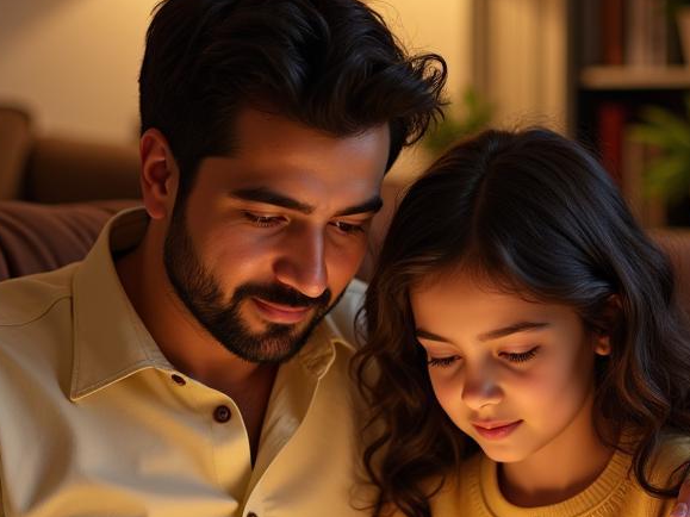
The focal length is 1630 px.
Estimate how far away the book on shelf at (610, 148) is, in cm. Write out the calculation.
Edge pixels: (620, 103), (619, 185)
Physical span ≈ 19.9 cm
Span in pixels = √((620 - 619)² + (185 - 103)²) = 82 px
Depth = focal length · physical span / span in pixels = 1630 · 19.9 / 82 = 395.6 cm
